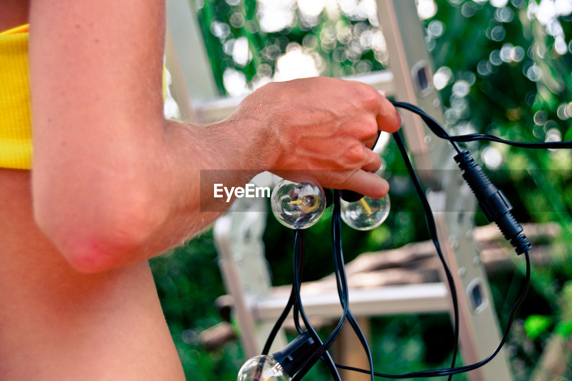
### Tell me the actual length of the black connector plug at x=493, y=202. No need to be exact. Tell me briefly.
Physically, the black connector plug at x=493, y=202 is about 99 millimetres in length.

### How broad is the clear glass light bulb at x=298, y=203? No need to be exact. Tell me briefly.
The width of the clear glass light bulb at x=298, y=203 is 39 millimetres.

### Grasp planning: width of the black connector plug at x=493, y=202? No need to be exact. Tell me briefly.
The black connector plug at x=493, y=202 is approximately 23 millimetres in width.

